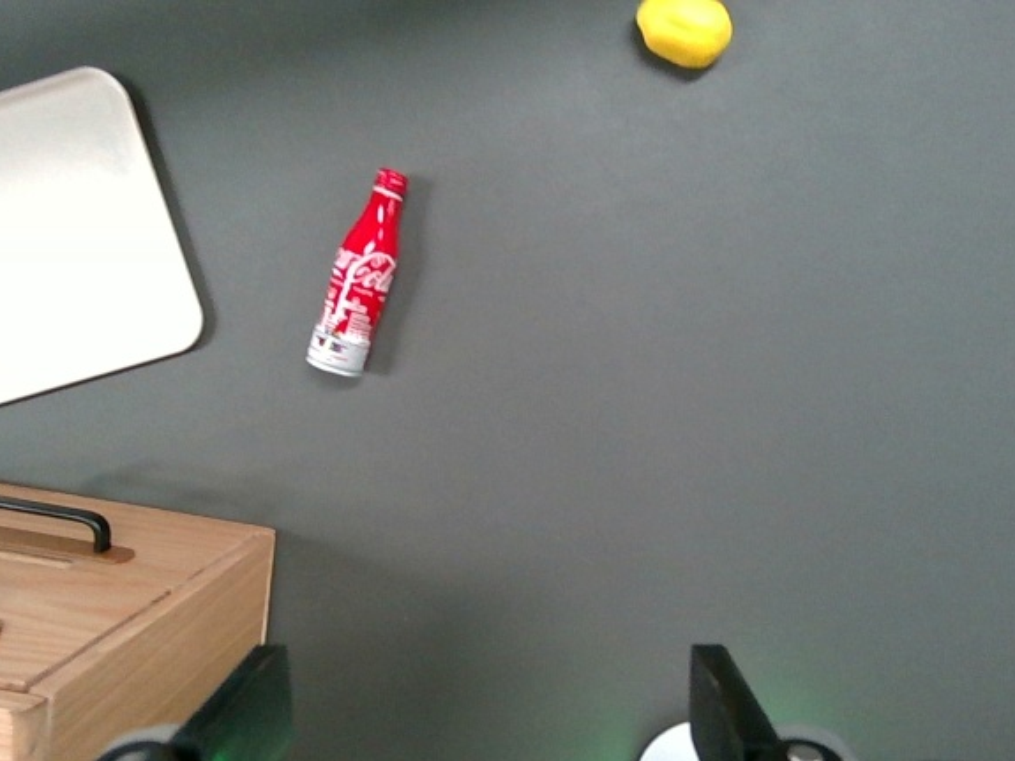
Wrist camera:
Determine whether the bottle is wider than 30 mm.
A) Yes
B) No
A
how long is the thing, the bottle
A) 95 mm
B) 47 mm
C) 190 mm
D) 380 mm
C
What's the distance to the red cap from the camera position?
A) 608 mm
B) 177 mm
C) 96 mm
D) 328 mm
A
